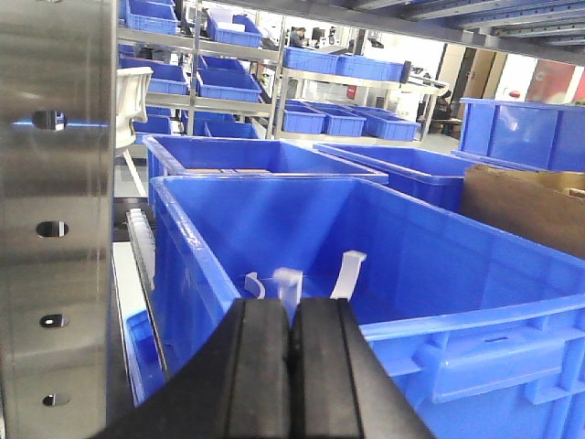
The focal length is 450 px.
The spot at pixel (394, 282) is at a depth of 60.4 cm.
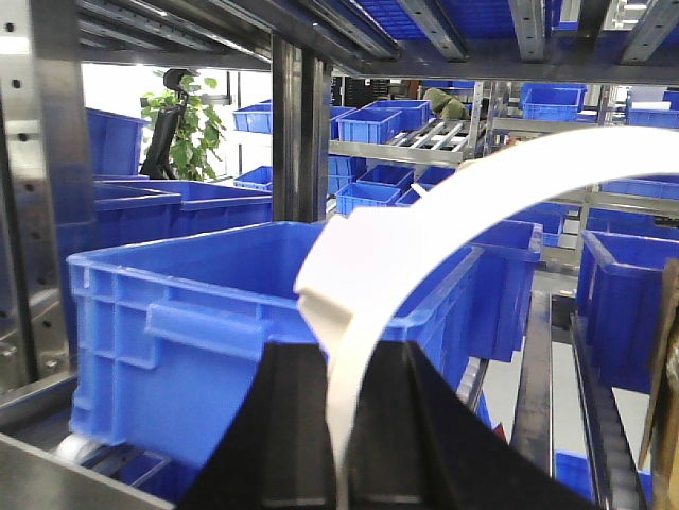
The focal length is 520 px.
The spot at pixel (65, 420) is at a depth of 50.8 cm.
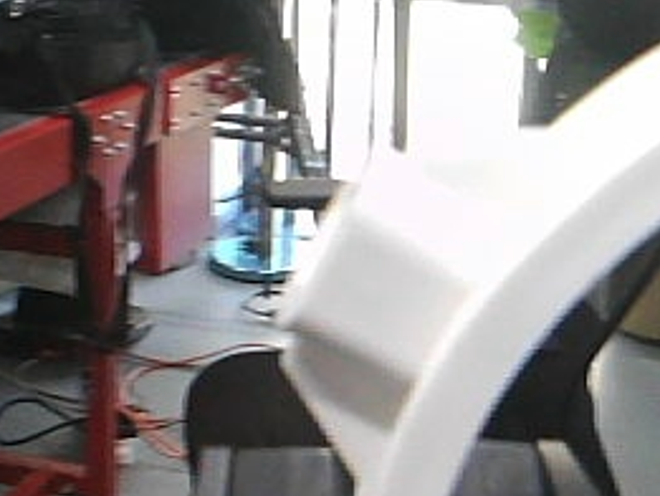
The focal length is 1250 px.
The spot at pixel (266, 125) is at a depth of 253.7 cm.
